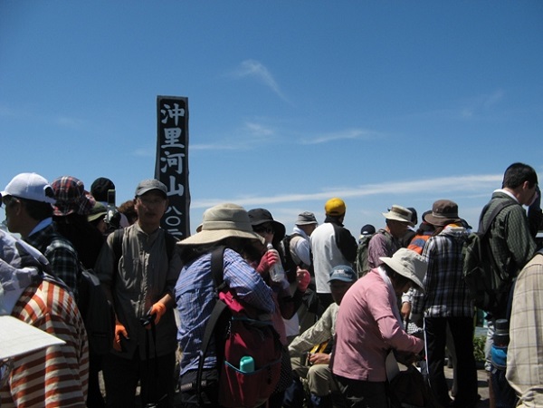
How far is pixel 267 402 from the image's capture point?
10.3 feet

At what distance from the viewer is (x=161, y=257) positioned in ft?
12.4

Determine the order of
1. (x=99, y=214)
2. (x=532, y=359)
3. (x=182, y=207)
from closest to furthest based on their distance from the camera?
(x=532, y=359) → (x=99, y=214) → (x=182, y=207)

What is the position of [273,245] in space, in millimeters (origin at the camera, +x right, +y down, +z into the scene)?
(20, 368, 4516)

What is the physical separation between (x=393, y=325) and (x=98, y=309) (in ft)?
5.81

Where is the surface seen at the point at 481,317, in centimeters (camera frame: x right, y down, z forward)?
(364, 197, 879)

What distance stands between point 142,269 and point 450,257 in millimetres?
2930

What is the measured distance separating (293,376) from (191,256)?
192cm

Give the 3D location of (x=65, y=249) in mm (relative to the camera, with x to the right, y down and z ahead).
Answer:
(-996, 221, 2447)

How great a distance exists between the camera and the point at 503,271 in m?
3.75

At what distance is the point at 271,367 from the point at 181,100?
177 inches

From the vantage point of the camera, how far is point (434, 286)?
4.89m

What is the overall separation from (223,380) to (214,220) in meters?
0.97

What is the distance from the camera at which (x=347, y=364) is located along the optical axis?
133 inches

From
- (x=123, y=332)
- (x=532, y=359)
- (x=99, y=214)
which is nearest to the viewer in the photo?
(x=532, y=359)

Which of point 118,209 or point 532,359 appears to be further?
point 118,209

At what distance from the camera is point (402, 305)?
5316 millimetres

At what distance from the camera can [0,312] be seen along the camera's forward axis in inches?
57.1

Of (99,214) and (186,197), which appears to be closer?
(99,214)

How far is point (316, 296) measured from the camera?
592 cm

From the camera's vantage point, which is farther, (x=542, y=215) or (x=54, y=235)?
(x=542, y=215)

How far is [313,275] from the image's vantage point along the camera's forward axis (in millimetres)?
6871

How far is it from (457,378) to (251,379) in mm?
2997
